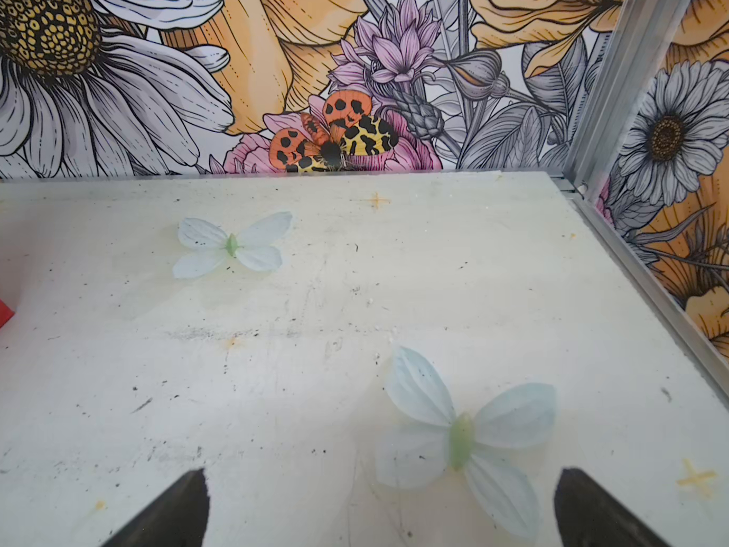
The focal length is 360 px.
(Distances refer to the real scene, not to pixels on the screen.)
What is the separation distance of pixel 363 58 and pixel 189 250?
9.71 inches

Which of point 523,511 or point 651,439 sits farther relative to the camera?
point 651,439

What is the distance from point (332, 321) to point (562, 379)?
158 mm

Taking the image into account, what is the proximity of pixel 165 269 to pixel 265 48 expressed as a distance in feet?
0.739

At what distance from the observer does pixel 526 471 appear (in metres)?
0.181

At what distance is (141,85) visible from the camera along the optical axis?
1.265 ft

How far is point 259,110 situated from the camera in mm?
404

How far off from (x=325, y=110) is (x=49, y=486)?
0.368 metres

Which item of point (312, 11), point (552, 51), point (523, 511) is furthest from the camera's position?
point (552, 51)

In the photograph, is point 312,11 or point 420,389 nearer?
point 420,389

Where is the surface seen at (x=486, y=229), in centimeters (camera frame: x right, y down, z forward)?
(11.6, -3.8, 33.2)

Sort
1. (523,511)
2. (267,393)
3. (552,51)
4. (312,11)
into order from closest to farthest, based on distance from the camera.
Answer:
1. (523,511)
2. (267,393)
3. (312,11)
4. (552,51)

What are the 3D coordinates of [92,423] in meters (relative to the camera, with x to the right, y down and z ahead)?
(-0.156, 0.081, 0.209)

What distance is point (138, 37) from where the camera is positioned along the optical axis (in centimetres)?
36.0

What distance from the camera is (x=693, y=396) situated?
20.8 centimetres

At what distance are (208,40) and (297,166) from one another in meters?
0.141

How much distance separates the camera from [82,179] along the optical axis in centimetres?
45.0

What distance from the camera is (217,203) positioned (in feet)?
1.218

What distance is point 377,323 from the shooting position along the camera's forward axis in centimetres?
25.5

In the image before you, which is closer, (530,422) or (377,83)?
(530,422)

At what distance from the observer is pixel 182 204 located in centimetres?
37.0

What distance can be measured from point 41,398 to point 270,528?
0.164m

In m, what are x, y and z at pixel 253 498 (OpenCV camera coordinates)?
(-0.055, 0.106, 0.178)
